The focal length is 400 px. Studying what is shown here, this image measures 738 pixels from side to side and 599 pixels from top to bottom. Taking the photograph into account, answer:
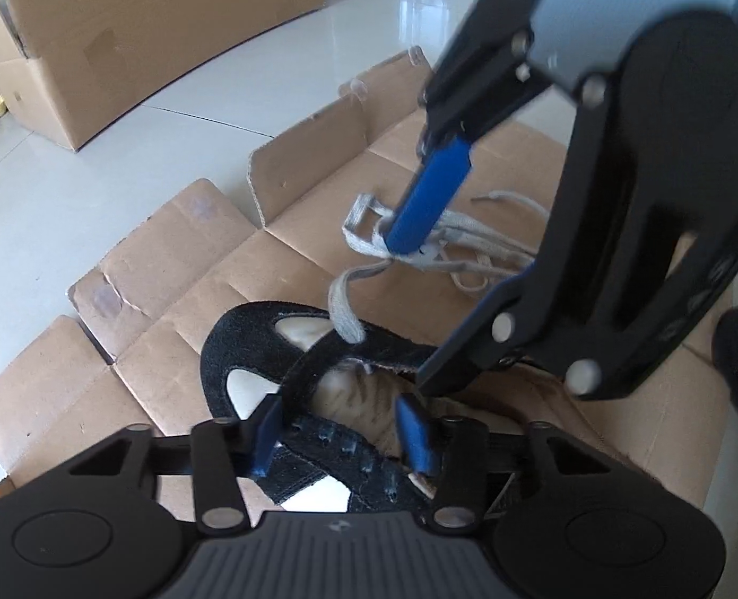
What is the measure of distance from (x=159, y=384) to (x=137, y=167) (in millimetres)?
262

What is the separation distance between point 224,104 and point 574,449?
0.483 meters

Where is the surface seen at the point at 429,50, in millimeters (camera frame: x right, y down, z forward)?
(97, -372, 502)

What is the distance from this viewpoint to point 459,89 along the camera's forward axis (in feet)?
0.419

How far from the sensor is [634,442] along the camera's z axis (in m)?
0.202

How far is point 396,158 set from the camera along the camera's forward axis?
33.9cm

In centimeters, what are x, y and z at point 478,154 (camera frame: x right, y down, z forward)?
(10.4, -13.6, 34.5)

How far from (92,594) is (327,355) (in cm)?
14.5

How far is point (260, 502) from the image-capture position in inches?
7.32

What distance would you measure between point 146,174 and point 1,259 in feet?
0.653

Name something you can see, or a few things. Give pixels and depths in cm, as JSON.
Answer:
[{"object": "shoe", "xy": [244, 346], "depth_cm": 18.6}]

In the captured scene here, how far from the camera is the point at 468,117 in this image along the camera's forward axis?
0.418 feet

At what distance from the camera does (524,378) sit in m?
0.221

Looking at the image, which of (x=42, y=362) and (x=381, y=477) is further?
(x=42, y=362)

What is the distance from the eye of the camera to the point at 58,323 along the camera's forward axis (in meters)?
0.227

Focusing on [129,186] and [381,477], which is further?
[129,186]

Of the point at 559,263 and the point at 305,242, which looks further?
the point at 305,242

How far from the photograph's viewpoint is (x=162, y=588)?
0.036m
